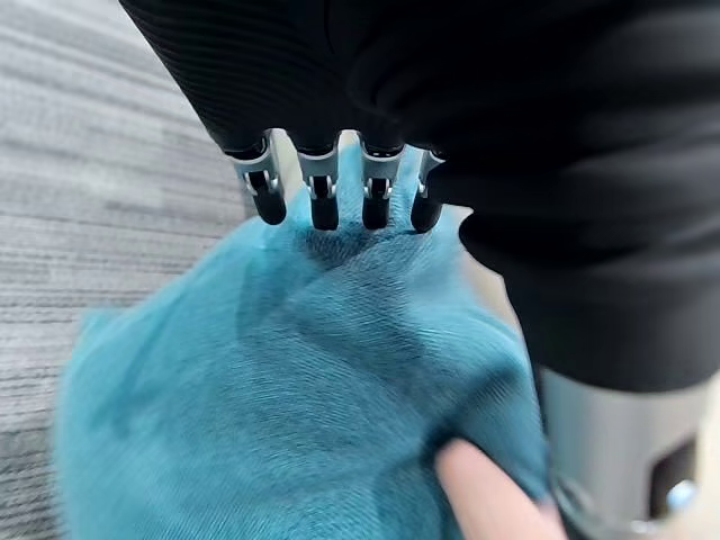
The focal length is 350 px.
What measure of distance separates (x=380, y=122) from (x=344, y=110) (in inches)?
0.47

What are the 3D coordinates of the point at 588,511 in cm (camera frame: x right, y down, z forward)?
(4.8, 4.8, 7.7)

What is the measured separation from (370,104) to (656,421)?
0.078m

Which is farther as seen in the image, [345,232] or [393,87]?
[345,232]

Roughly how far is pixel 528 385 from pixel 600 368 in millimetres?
95

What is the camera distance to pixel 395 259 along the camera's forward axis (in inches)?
6.90

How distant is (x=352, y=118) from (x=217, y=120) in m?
0.036

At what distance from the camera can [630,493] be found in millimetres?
70

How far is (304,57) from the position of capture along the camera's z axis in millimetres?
71

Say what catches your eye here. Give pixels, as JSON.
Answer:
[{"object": "blue fabric", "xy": [282, 384]}]

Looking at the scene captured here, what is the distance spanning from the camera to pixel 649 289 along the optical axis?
0.169 feet

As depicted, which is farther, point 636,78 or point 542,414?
point 542,414

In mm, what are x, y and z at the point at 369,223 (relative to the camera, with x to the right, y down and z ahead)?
(1, -33, 172)

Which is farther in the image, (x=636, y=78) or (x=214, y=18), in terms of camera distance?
(x=214, y=18)

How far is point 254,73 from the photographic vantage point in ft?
0.252

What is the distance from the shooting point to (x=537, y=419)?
145mm

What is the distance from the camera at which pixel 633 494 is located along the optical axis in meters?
0.070

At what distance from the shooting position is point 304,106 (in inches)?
3.50
